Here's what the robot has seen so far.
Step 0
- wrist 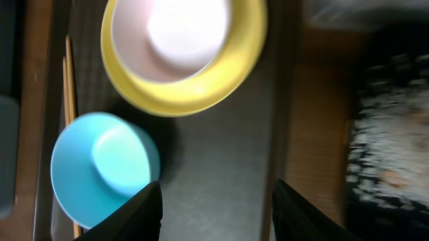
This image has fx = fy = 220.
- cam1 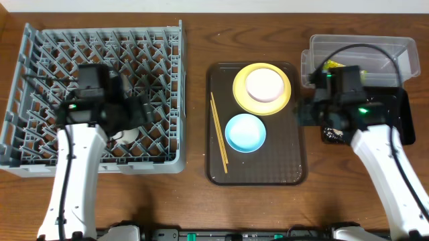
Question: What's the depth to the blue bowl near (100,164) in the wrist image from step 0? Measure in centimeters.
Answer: 27.2 cm

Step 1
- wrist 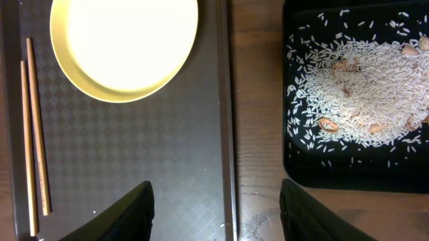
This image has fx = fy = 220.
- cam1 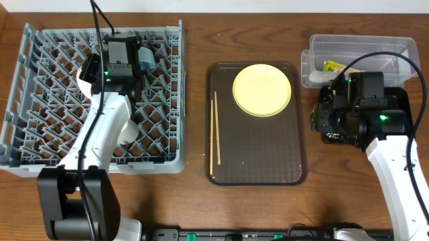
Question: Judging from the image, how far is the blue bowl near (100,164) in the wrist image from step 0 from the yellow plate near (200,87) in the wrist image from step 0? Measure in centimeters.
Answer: 16.0 cm

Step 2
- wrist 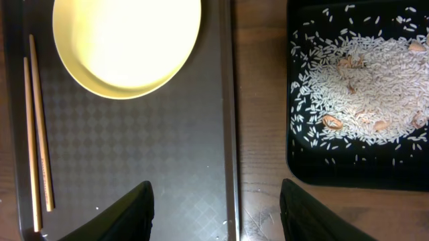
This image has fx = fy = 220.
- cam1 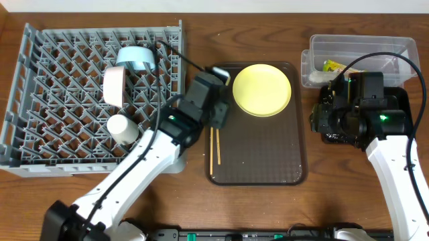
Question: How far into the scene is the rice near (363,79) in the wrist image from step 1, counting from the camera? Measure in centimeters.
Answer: 21.4 cm

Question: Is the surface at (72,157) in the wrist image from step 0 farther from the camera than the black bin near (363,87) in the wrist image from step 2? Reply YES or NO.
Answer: YES

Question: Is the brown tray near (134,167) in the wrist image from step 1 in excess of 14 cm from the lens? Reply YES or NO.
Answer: YES

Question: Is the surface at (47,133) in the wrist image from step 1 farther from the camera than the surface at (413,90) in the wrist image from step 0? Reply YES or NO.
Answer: YES

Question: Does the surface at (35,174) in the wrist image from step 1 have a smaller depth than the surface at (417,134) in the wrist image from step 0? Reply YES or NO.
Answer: NO

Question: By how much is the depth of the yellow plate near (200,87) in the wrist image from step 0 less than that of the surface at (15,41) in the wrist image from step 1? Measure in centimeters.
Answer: 5.0 cm

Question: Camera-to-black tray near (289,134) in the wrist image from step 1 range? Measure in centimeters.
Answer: 23.3 cm

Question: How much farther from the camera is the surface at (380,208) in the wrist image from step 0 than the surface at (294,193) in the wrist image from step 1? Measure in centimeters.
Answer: 12.4 cm

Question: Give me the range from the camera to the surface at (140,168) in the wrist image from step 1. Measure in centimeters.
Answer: 26.7 cm

